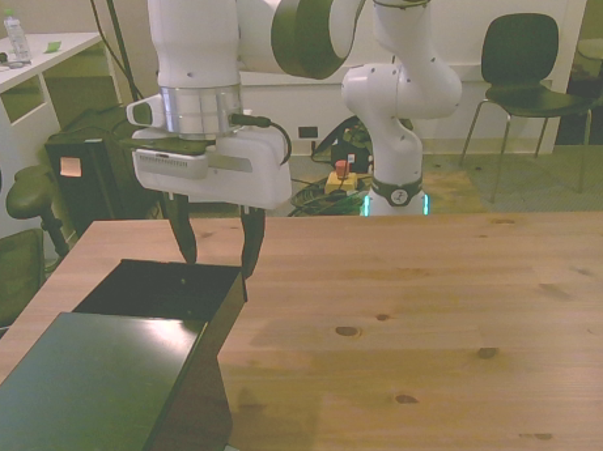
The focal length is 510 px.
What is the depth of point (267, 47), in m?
0.537
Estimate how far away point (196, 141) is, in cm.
54.1
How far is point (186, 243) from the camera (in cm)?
63.7
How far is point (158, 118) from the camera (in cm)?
54.0
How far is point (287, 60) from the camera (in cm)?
53.6
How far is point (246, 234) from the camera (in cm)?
58.4
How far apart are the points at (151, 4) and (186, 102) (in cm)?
9.4
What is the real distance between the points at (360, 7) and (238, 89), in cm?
17.4
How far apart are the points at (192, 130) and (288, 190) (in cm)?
11.6
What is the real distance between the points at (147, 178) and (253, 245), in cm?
15.0
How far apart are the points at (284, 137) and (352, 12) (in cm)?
15.4
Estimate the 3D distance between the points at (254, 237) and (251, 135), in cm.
12.3
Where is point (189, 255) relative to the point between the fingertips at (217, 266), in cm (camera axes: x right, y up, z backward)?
-3.8, 1.3, -0.7
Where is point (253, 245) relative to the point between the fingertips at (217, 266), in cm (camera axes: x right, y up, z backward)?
4.9, 2.5, 3.9
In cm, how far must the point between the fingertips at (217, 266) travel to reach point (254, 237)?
7.5
